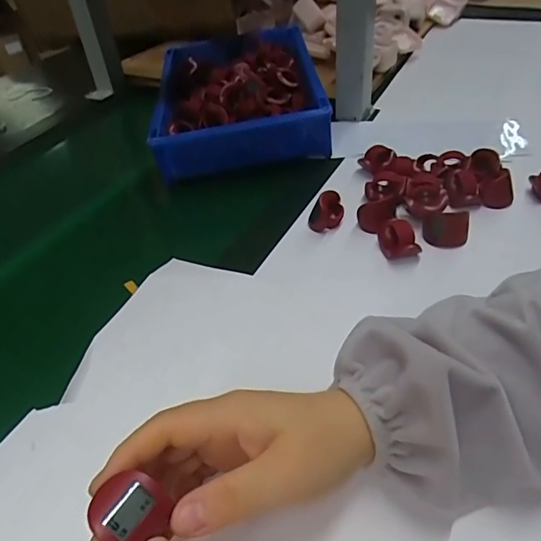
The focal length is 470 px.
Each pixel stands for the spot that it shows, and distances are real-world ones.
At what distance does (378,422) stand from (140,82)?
80.0 centimetres

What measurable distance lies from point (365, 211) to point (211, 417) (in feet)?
0.91

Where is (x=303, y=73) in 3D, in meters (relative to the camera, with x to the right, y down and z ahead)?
(0.044, -0.264, 0.625)

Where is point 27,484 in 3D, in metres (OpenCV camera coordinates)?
(-0.284, 0.251, 0.546)

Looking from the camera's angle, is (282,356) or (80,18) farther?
(80,18)

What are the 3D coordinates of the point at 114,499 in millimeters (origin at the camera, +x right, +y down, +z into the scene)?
(-67, 97, 199)

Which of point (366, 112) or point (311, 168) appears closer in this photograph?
point (311, 168)

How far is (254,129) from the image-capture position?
0.52m

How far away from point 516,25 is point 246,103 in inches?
25.39

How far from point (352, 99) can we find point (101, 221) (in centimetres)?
75.4

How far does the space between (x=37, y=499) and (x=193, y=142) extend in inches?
17.81

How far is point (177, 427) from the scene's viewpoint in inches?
8.80

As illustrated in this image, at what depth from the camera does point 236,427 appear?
0.23 metres

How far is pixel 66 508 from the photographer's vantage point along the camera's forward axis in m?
0.55

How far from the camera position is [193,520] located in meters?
0.21

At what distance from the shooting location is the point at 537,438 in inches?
9.64

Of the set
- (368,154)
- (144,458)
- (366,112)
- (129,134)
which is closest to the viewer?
(144,458)

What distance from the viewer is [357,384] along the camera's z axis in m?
0.26

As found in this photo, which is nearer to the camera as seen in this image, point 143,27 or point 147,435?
point 147,435

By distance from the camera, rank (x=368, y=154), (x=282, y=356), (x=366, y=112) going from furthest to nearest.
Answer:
(x=366, y=112) > (x=368, y=154) > (x=282, y=356)

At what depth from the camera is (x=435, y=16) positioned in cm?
99.0

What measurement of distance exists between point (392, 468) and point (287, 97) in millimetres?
483

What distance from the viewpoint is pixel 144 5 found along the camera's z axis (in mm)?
992
